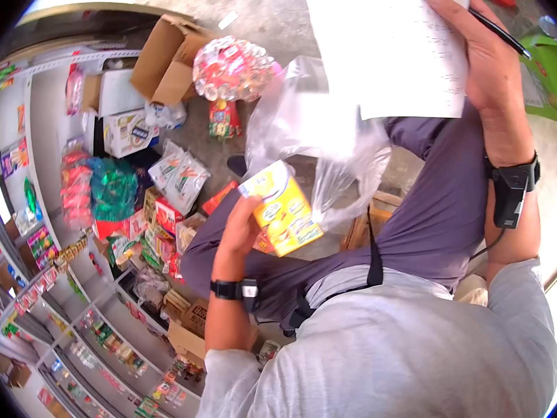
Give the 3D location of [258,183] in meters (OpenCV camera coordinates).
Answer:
(-0.035, -0.045, 0.383)

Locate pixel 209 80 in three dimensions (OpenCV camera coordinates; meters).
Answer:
(-0.180, -0.333, 0.465)

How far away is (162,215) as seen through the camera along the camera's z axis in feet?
3.486

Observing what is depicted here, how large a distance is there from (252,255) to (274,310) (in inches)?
5.85

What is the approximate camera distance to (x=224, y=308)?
361 millimetres

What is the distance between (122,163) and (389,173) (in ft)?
3.853

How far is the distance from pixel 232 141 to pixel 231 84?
1.313ft

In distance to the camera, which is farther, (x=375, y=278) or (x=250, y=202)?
(x=250, y=202)

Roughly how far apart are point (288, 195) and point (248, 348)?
314 mm

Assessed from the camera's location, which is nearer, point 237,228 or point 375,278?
point 375,278

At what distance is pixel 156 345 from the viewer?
5.987ft

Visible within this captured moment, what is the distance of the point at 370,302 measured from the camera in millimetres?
268

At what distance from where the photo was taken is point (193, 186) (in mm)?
954

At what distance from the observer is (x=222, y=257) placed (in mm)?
381

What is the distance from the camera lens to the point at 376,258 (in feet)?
1.089

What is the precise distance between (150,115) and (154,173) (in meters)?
0.336

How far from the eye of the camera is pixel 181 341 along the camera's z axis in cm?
133.3

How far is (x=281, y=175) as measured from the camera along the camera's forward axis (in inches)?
14.60

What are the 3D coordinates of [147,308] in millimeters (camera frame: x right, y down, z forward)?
(-1470, 1094, 1884)

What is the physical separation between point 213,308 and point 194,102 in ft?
2.726
